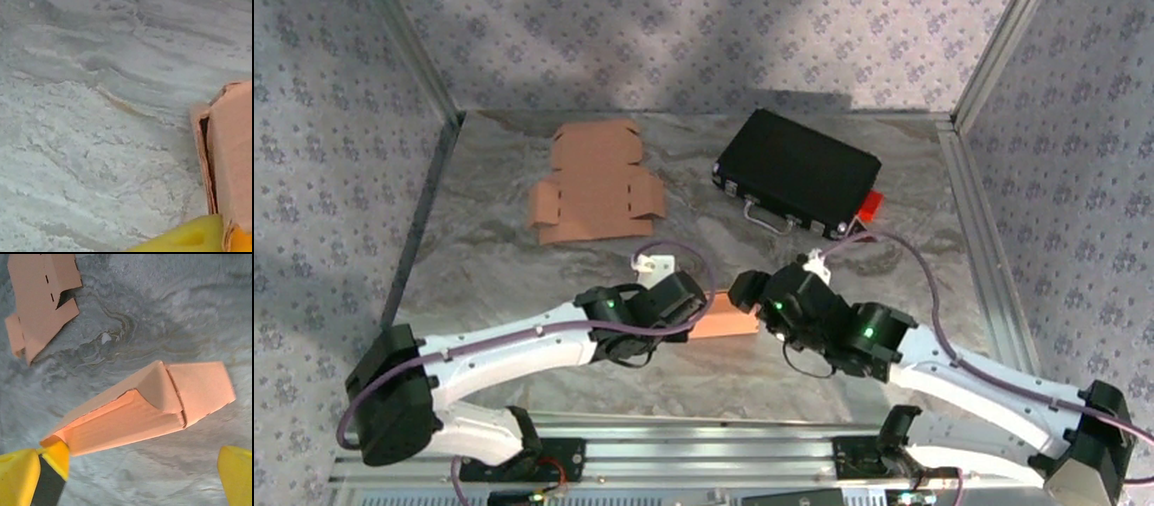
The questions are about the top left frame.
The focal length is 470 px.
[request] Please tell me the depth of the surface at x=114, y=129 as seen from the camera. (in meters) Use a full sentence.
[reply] Looking through the camera, the surface at x=114, y=129 is about 0.202 meters away.
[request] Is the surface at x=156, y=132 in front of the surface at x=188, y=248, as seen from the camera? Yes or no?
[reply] no
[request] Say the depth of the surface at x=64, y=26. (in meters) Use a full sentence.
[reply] The image puts the surface at x=64, y=26 at a depth of 0.204 meters.
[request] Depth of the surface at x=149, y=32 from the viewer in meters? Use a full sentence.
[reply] The z-distance from the camera to the surface at x=149, y=32 is 0.201 meters.
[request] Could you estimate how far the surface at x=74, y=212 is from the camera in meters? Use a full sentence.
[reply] The surface at x=74, y=212 lies at roughly 0.203 meters from the camera.
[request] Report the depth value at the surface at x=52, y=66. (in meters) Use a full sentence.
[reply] In this image, the depth of the surface at x=52, y=66 is roughly 0.204 meters.
